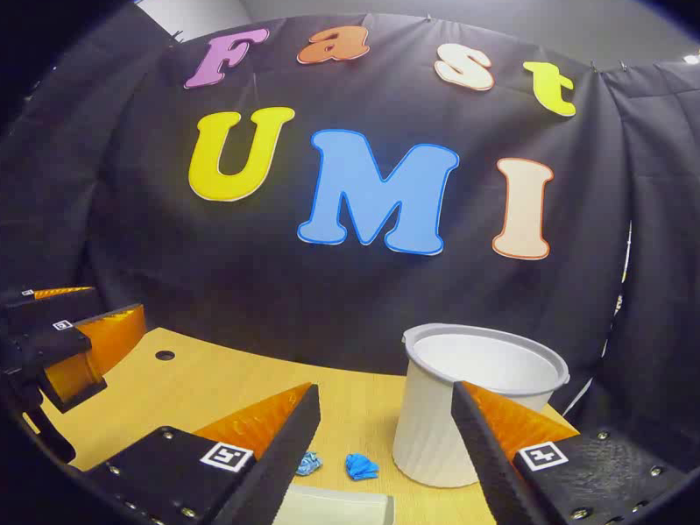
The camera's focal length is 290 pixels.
How far into the scene is the spot at (269, 235), counting from the camera?
=> 0.649 meters
Depth estimate for the spot at (158, 349), please.
=> 0.564 meters
Distance of the wooden table at (220, 385) from camera < 0.7 meters? Answer yes or no.
=> yes
